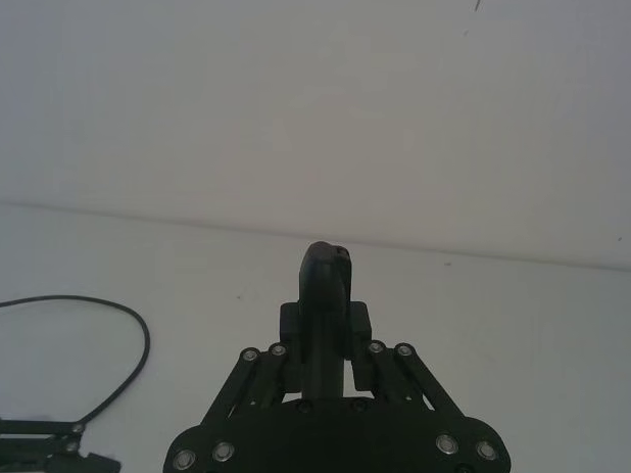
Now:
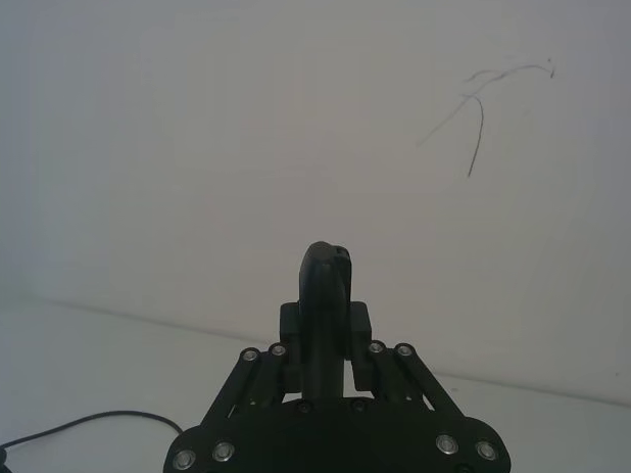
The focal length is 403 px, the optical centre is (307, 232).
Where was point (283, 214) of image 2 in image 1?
[253, 64]
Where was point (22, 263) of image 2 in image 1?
out of view
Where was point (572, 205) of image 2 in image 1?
[609, 32]
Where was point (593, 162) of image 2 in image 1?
out of view
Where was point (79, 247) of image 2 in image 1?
[10, 126]
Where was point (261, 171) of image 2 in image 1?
[223, 7]
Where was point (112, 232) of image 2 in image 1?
[47, 103]
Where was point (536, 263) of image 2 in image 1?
[555, 111]
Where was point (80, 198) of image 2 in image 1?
out of view
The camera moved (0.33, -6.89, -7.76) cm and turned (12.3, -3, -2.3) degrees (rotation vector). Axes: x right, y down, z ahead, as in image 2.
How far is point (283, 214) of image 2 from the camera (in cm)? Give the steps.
In image 1: (253, 64)
Lens distortion: small
Without the rotation = (253, 64) rotated by (-12.3, 3, 2.3) degrees = (282, 158)
Parallax in y = 158 - 214 = -56 px
Pixels from centre = 158 - 232 = -74 px
Depth = (focal length * move down - pixels from centre * move ahead) / parallax = (403 * (-6.89) - (-74) * (-7.76)) / (-56) = (-2776.67 - 574.24) / (-56) = -3350.91 / (-56) = 59.8 cm
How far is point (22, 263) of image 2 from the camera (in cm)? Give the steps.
In image 1: out of view, so can't triangulate
Depth ~ 75.0 cm
